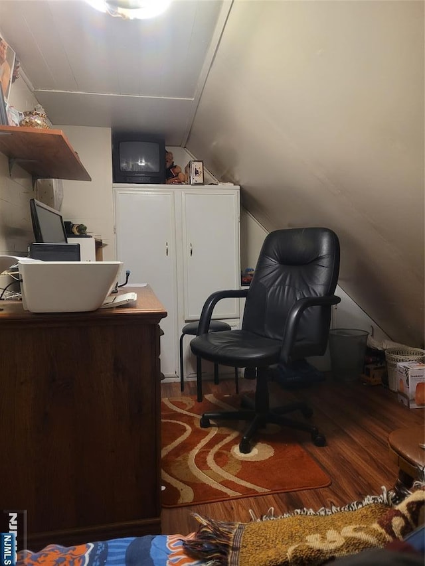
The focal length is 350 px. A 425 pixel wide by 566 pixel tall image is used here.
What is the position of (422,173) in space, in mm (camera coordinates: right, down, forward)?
(874, -457, 1479)

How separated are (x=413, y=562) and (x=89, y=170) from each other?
3079mm

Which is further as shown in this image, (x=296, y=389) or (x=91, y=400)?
(x=296, y=389)

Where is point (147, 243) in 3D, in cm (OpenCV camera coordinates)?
(-53, -32, 286)

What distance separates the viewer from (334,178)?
1.97 metres

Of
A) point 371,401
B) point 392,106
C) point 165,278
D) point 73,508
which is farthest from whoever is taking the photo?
point 165,278

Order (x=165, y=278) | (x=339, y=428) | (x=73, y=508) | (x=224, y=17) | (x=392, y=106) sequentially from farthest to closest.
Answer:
1. (x=165, y=278)
2. (x=339, y=428)
3. (x=224, y=17)
4. (x=392, y=106)
5. (x=73, y=508)

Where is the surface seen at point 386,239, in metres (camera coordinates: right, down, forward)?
(0.99, -0.25, 2.03)

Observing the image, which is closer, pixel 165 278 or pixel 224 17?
pixel 224 17

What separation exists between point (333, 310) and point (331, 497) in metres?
1.85

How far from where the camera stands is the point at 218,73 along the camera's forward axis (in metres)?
2.04

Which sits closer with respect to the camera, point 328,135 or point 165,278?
point 328,135

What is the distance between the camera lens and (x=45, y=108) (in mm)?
2598

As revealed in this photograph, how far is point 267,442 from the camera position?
74.6 inches

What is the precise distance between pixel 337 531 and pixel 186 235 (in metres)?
2.41

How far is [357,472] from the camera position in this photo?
1619 millimetres

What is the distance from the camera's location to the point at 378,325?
304 centimetres

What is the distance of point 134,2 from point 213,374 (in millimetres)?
2480

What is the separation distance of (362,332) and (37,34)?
9.54ft

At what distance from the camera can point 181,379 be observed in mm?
2707

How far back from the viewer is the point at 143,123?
289 centimetres

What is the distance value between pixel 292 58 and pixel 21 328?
1527mm

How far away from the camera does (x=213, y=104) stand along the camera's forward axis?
2367 mm
